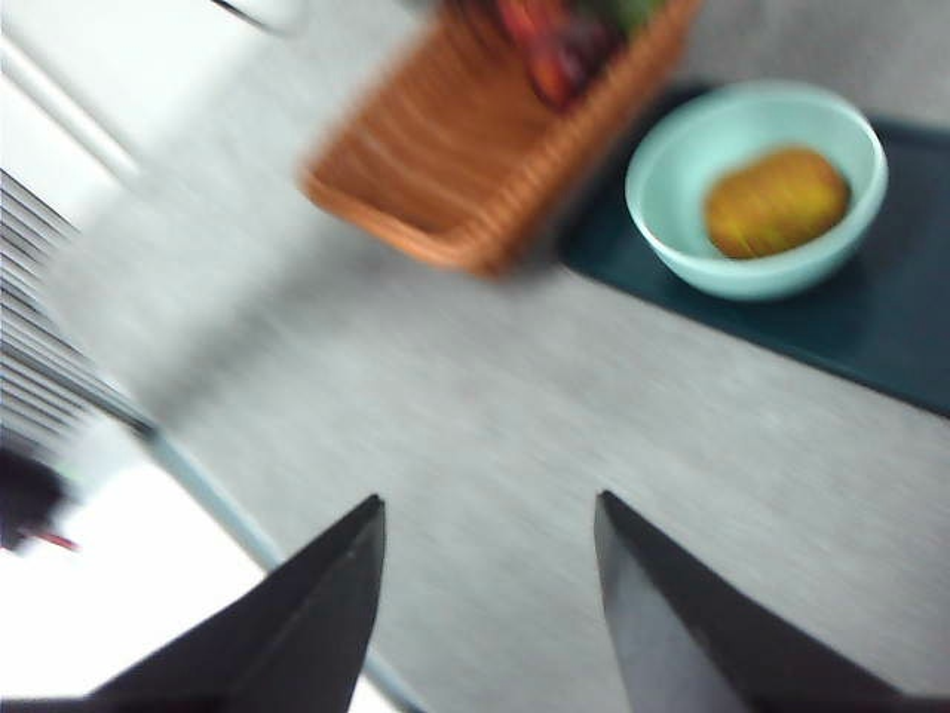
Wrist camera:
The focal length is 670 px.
**Question:** how far to strafe and how far to raise or lower to aim at the bowl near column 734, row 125
[centimetres] A rough figure will do. Format: JSON Use signs: + is right and up.
**Answer:** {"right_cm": 14, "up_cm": 6}

**Question:** To line the hand up with the basket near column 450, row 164, how far left or right, and how far up or down? [centimetres] A rough figure will do. Format: JSON Use signs: + is right and up.
**Answer:** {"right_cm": -3, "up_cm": 2}

**Question:** Compute the distance along the gripper's forward axis from the finger tips to the bowl. [centimetres] A rough figure will do. Format: JSON
**Answer:** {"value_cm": 29}

**Question:** Question for the scene: gripper goes 100cm ahead in its facing direction — is the basket still beyond it? Format: JSON
**Answer:** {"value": false}

**Question:** what depth is the brownish-orange fruit at
[centimetres] A rough figure will do. Format: JSON
**Answer:** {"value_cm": 34}

**Question:** You're looking through the wrist camera. How would you move to aim straight at the brownish-orange fruit? [centimetres] A rough figure will do. Format: JSON Count right and up as positive.
**Answer:** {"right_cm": 14, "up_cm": 2}

